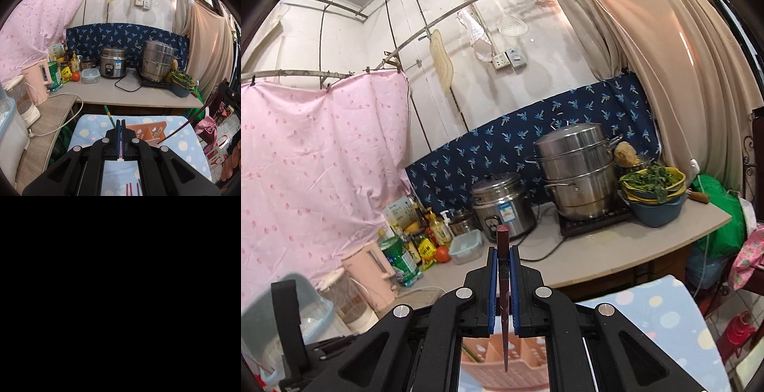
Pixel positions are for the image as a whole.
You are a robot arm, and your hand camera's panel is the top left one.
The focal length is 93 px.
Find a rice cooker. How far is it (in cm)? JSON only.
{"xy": [113, 64], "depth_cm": 69.6}
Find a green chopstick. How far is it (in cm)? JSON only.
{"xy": [109, 117], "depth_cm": 26.1}
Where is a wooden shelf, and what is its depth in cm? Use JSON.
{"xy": [49, 120], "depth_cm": 33.5}
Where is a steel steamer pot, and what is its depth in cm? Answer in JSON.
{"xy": [157, 63], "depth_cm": 60.1}
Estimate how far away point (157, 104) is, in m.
0.562
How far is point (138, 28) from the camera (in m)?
0.740
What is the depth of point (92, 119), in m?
0.468
